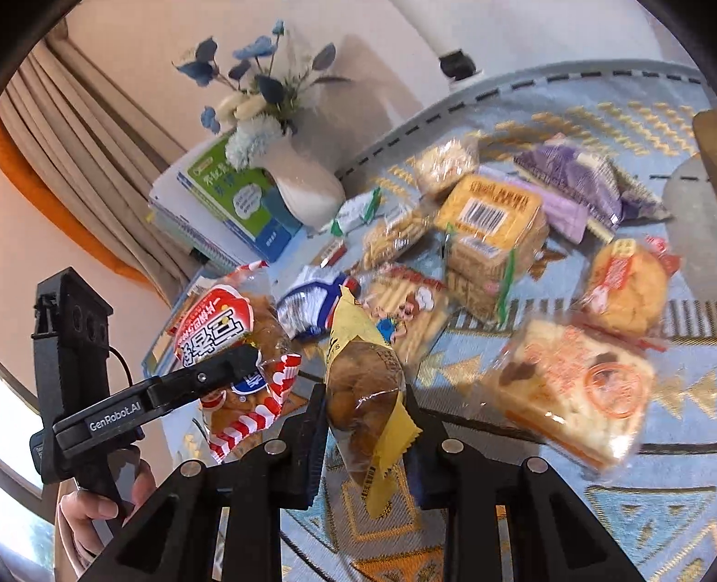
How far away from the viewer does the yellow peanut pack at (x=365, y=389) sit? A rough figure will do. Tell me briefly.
The camera is 0.09 m from the yellow peanut pack at (x=365, y=389).
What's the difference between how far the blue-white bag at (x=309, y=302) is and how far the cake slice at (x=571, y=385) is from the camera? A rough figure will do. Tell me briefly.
It's 0.17 m farther away.
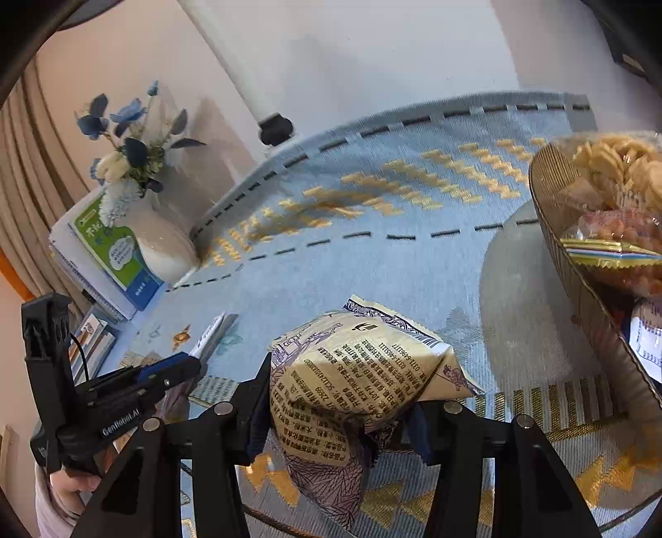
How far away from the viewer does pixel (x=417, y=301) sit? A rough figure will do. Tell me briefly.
The camera is 0.17 m from pixel (x=417, y=301).
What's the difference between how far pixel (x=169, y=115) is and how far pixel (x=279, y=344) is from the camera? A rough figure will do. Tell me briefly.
It's 0.18 m farther away.
